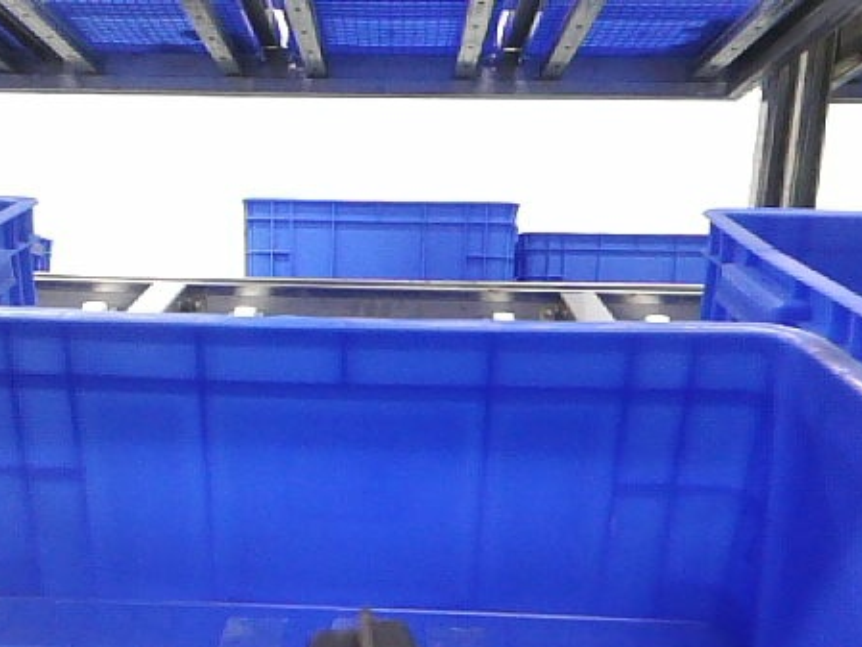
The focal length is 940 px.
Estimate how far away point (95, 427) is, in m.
0.471
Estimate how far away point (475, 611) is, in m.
0.504
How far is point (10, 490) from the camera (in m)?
0.487
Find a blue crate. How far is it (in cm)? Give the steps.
Pixel: (294, 239)
Edges: (246, 238), (514, 242)
Span in the image = √((514 - 246)² + (242 - 238)²) = 268 px
True span ≈ 42.7 cm
Depth = focal length × true span / span in the image = 940 × 42.7 / 268 = 149.8 cm
